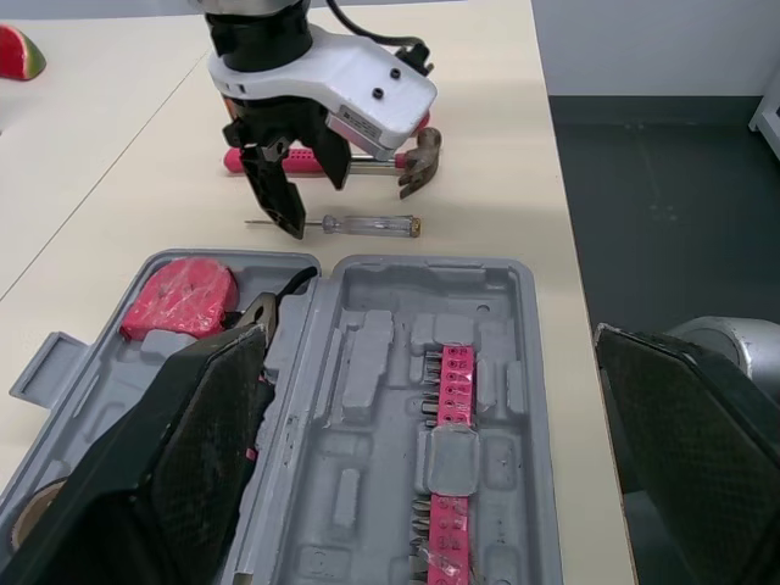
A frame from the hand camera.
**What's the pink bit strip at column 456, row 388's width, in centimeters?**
1.5 centimeters

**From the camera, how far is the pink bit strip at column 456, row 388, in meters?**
0.235 meters

